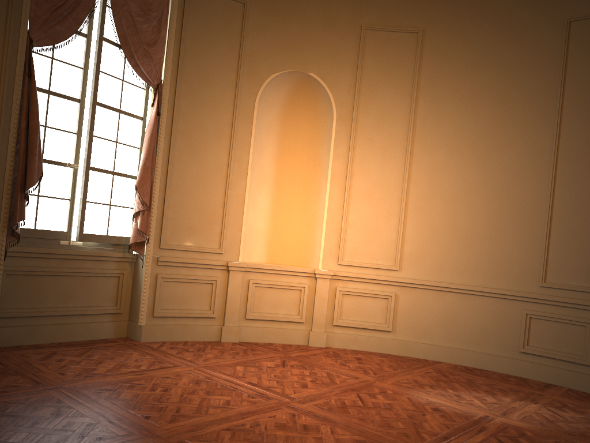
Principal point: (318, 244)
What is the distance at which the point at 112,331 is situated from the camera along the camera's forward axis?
207 inches

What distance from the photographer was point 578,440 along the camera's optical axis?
11.5 ft

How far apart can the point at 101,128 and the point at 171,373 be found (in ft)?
8.12

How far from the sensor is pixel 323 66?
595 cm

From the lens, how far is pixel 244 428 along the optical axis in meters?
3.12

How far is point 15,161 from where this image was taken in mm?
4310

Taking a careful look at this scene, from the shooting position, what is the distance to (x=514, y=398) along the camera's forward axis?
4475 millimetres

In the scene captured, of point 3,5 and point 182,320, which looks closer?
point 3,5

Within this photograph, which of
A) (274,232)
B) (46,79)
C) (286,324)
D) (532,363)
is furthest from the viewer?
(274,232)

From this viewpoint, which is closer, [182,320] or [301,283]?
[182,320]

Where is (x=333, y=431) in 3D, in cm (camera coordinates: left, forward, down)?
(-10, 322, 117)

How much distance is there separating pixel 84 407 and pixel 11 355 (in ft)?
4.89

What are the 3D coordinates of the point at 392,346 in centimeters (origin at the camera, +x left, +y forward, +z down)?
(-85, 589, 117)

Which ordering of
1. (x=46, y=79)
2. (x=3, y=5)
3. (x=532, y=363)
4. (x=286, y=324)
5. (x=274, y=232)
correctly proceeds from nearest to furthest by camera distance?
(x=3, y=5) → (x=46, y=79) → (x=532, y=363) → (x=286, y=324) → (x=274, y=232)

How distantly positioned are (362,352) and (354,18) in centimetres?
388

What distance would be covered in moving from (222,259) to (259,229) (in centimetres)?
74

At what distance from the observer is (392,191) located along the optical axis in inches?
235

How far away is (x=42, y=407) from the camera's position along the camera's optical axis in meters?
3.13

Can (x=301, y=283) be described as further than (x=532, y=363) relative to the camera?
Yes

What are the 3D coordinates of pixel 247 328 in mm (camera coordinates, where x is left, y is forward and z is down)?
(802, 5760, 939)

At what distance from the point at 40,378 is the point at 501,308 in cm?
441

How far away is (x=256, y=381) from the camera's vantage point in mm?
4183

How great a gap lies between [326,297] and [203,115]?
244 cm
